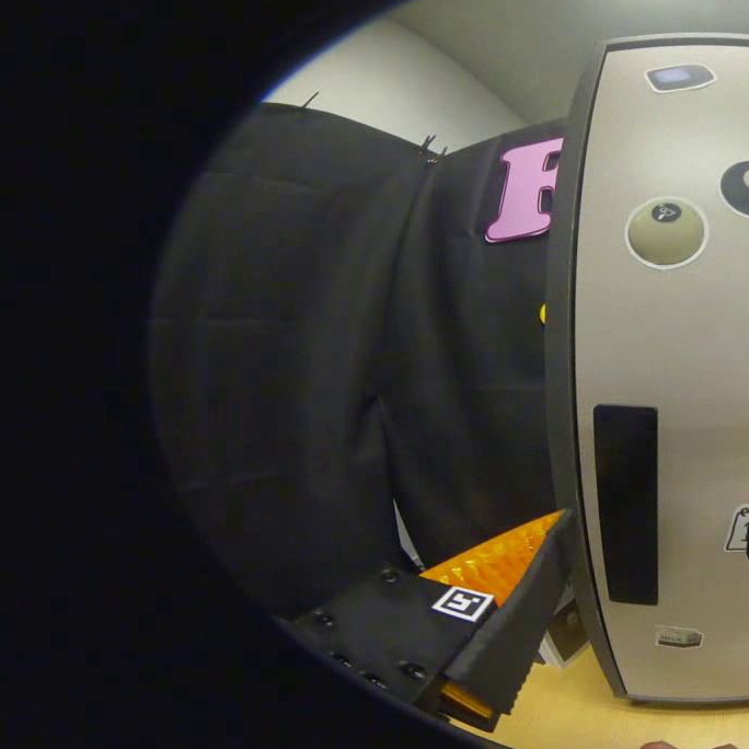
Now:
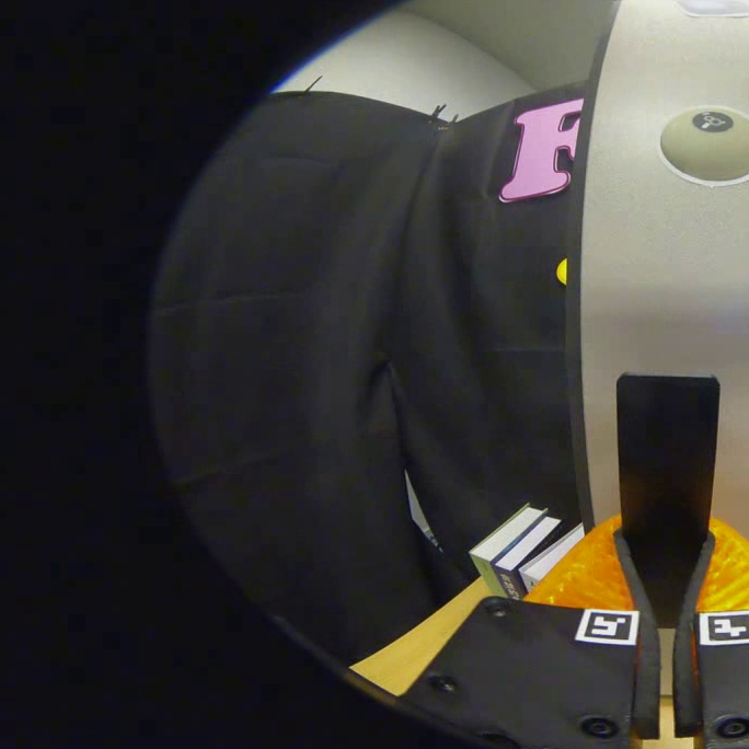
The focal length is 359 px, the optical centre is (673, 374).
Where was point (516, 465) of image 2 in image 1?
[500, 499]
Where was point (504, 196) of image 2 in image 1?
[490, 236]
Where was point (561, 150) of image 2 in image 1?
[544, 191]
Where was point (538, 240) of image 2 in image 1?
[521, 280]
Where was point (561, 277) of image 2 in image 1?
[542, 320]
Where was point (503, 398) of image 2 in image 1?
[488, 433]
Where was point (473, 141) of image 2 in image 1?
[461, 178]
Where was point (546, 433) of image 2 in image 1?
[530, 467]
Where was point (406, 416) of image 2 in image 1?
[395, 448]
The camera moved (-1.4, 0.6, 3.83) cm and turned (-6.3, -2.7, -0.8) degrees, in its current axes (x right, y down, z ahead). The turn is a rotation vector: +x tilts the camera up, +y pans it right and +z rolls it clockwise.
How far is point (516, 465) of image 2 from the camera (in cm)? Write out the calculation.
Same point in image 1: (500, 499)
Lens distortion: too large to triangulate
Depth by eye ≈ 72.1 cm
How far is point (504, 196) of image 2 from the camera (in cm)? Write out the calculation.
Same point in image 1: (490, 236)
Lens distortion: too large to triangulate
Depth by eye ≈ 64.3 cm
